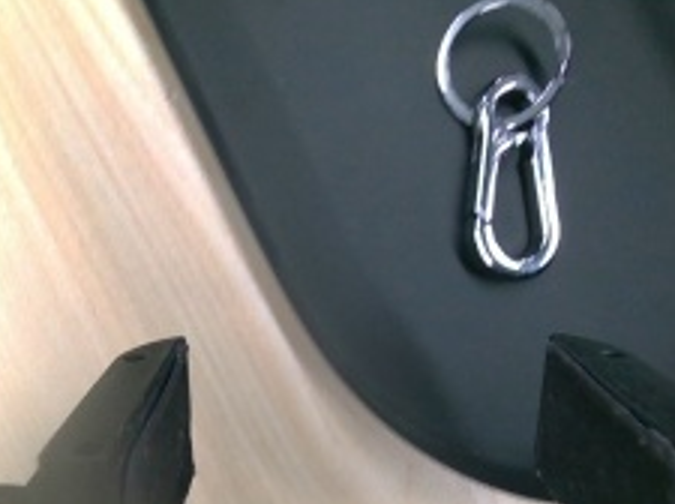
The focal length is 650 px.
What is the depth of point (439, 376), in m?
0.17
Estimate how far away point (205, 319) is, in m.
0.17
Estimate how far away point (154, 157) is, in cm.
16.7
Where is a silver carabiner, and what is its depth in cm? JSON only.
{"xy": [502, 136], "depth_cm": 16.2}
